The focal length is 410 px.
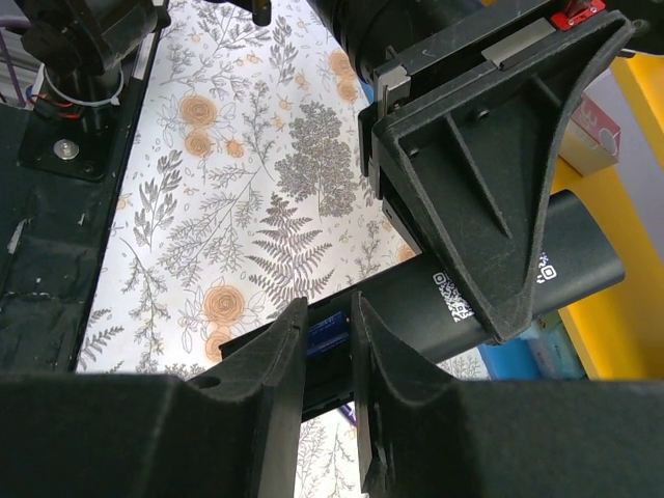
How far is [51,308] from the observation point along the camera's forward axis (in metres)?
0.344

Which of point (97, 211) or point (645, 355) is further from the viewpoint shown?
point (645, 355)

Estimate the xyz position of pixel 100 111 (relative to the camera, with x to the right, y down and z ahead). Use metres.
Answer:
(-0.227, -0.139, 0.394)

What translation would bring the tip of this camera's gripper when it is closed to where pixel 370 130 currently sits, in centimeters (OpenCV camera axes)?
(1.6, -6.6, 0.7)

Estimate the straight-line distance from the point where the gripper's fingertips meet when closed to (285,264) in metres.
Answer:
0.297

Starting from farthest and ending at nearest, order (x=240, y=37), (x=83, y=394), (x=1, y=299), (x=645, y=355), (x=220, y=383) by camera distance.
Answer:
(x=240, y=37) → (x=645, y=355) → (x=1, y=299) → (x=220, y=383) → (x=83, y=394)

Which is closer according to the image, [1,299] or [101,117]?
[1,299]

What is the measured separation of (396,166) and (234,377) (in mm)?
91

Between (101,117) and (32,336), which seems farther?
(101,117)

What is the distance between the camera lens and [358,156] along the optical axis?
0.523 meters

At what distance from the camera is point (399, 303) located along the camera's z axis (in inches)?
5.80

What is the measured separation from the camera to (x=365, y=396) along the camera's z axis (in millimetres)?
97

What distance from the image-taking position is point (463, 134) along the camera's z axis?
15.0cm

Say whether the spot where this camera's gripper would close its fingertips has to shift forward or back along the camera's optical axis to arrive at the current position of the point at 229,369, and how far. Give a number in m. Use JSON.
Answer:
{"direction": "back", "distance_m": 0.068}

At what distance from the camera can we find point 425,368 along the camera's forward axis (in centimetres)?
8.3

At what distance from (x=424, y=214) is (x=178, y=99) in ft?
1.285

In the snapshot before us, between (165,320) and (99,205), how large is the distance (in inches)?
4.93

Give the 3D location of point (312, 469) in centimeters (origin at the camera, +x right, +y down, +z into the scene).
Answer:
(-1.9, 21.1, 39.7)

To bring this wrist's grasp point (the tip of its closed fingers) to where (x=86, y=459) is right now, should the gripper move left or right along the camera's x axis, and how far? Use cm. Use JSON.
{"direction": "left", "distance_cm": 1.7}

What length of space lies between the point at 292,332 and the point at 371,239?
396mm

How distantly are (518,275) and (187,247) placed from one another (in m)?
0.336

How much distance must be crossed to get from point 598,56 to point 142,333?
1.228 ft

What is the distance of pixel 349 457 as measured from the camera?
1.363ft

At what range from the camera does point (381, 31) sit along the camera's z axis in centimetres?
16.6

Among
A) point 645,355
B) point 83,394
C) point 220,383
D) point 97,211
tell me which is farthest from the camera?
point 645,355

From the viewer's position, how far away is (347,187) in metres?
0.503

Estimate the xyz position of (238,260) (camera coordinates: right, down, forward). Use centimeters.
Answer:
(-9.7, 0.8, 42.1)
